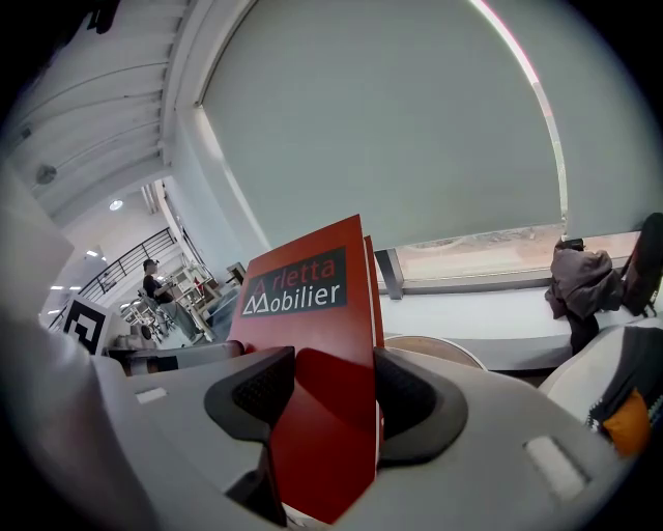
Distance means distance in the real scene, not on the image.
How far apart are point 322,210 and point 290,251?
715 mm

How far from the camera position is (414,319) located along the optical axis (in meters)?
0.730

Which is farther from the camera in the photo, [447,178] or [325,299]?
[447,178]

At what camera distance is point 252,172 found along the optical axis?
3.014 ft

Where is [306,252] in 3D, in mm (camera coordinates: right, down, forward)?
(-24, -16, 146)

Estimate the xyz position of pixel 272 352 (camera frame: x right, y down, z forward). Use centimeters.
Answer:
(-3.9, 5.5, 9.5)

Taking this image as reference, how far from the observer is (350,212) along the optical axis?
729 millimetres

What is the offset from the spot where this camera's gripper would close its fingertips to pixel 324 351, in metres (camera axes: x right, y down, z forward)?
(0.002, 0.007, 0.002)

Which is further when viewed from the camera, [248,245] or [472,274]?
[248,245]

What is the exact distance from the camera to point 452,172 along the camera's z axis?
16.42 inches

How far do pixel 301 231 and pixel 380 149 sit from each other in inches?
25.49

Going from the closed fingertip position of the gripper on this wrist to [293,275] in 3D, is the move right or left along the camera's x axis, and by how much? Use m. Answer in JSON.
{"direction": "left", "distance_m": 0.028}

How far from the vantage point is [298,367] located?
109 mm

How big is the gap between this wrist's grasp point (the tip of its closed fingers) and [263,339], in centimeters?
6.1

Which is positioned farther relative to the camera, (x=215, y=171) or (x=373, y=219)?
(x=215, y=171)

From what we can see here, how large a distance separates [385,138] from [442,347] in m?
0.819

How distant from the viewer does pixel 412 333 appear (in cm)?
67.1

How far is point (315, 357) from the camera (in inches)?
4.27

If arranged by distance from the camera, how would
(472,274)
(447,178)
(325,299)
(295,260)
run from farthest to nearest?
(472,274)
(447,178)
(295,260)
(325,299)

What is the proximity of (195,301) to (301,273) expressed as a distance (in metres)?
3.186

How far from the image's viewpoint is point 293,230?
1.019m

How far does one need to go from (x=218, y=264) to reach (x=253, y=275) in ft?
7.405

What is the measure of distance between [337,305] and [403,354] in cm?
5.7

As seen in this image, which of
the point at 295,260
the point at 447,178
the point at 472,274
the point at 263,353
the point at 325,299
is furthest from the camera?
the point at 472,274

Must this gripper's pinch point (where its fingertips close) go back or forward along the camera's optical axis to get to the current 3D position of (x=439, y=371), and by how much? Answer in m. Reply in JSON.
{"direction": "back", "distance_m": 0.047}

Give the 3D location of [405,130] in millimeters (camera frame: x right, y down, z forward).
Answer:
(262, -492, 417)

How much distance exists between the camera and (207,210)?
118.8 centimetres
